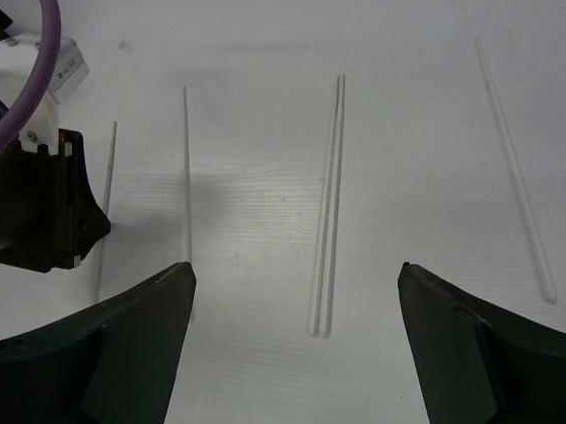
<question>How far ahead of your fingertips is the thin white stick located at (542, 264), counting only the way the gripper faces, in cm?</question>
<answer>8.4 cm</answer>
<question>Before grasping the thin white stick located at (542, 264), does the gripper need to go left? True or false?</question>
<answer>False</answer>
